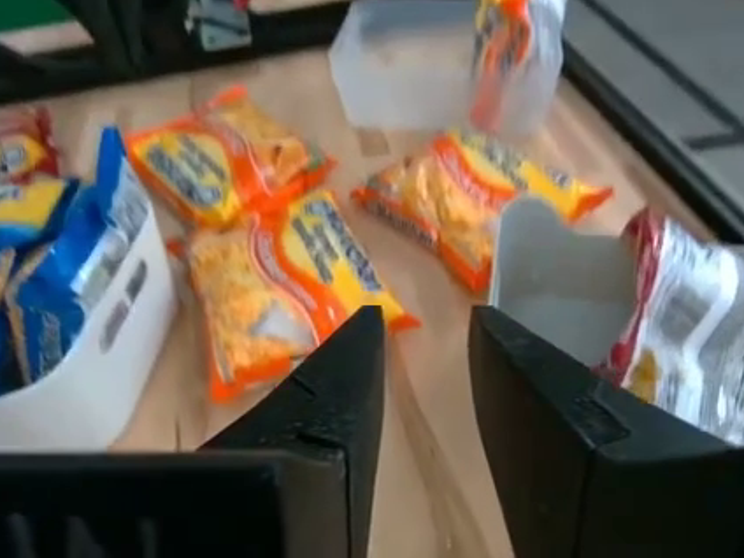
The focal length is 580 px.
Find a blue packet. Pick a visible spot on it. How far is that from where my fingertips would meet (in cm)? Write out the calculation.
Where the fingertips would meet: at (441, 339), depth ≈ 10.9 cm
Blue packet: at (58, 285), depth ≈ 23.9 cm
Ahead = object depth - fingertip depth = 23.9 - 10.9 = 13.0 cm
Right of the fingertips ≈ -14.8 cm
Down from the fingertips ≈ 0.0 cm
Straight-line distance = sqrt(ahead^2 + right^2 + down^2) = sqrt(13.0^2 + (-14.8)^2 + 0.0^2) = 19.7 cm
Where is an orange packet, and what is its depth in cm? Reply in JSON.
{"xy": [225, 164], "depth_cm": 43.2}
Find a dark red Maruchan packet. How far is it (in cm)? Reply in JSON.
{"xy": [4, 153], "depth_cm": 44.1}
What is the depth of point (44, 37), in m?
0.655
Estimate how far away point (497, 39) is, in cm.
43.5
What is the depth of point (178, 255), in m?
0.390
